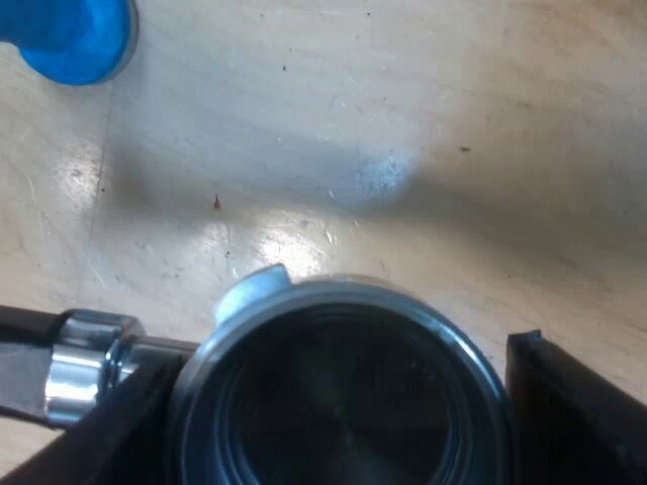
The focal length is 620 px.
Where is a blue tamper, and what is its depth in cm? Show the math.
Pixel: (76, 35)
Edges: (7, 42), (135, 42)
Size in the image = 135 - 7 = 128 px
Actual size ≈ 4.8 cm
Distance = focal length × actual size / size in the image = 620 × 4.8 / 128 = 23.2 cm
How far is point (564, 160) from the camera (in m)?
0.224
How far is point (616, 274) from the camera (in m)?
0.228
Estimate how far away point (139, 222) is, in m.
0.266
